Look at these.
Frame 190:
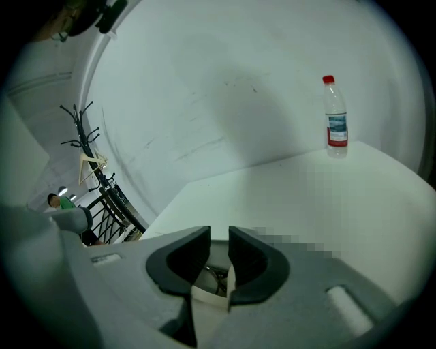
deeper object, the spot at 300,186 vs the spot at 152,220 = spot at 152,220
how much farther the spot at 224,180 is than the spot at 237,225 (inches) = 7.5
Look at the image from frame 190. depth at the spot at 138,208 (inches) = 41.9
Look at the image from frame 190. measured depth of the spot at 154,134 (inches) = 18.8
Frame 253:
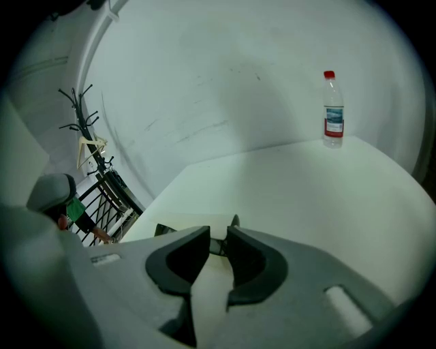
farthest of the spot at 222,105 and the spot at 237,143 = spot at 237,143
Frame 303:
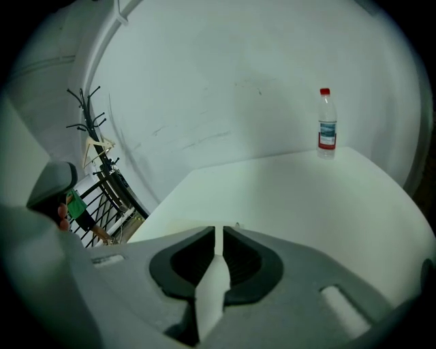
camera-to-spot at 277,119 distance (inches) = 13.7
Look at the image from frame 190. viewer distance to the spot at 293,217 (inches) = 6.6
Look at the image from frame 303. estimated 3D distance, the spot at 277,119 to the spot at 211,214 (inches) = 16.7
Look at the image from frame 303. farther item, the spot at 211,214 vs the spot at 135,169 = spot at 135,169
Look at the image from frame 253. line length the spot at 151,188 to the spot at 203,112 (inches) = 33.3
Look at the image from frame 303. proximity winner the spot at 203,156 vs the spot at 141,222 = spot at 203,156
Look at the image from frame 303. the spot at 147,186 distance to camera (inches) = 36.8
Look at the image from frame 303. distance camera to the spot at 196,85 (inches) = 14.4
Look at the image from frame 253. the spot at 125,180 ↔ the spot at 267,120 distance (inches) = 60.9
